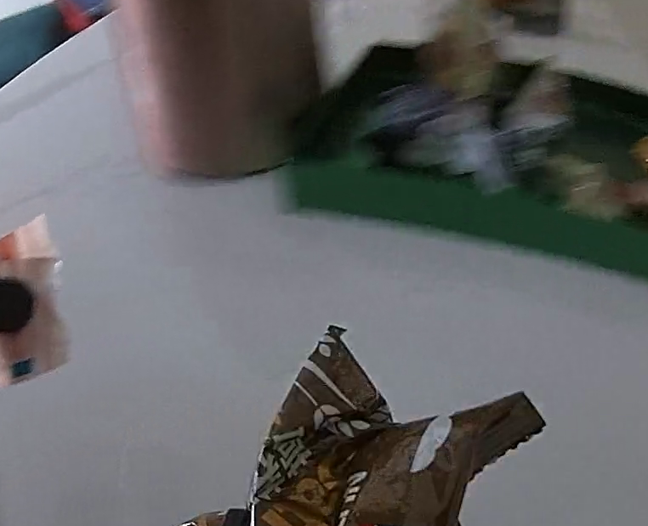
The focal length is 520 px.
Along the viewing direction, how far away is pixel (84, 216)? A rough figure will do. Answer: approx. 0.34 m
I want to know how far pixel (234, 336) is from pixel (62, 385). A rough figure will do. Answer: approx. 0.09 m
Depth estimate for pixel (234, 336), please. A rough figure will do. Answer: approx. 0.25 m
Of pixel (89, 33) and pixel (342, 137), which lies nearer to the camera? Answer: pixel (342, 137)
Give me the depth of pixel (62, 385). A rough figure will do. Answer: approx. 0.24 m
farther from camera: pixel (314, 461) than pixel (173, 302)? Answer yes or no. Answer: no
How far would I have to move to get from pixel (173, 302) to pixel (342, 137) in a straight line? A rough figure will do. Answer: approx. 0.18 m
